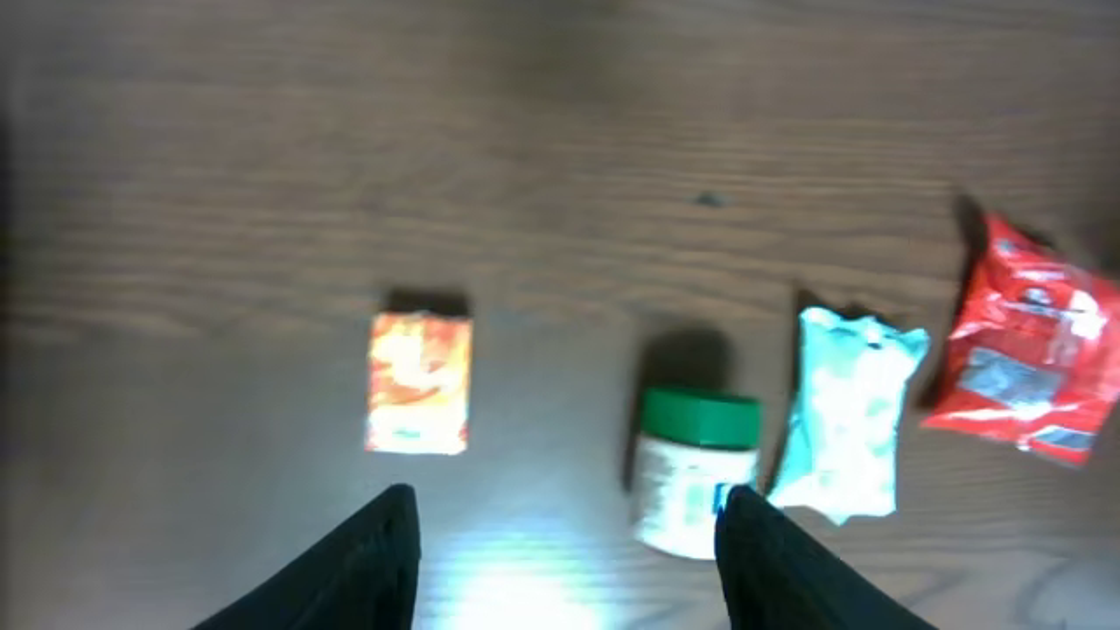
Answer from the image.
How wide should I open the fingers to get around the orange box at <417, 340>?

52 mm

What's the span of the orange box at <417, 340> along its longest direction?

76 mm

Work out how far the orange box at <417, 340> is from the red pouch at <1033, 350>.

375 mm

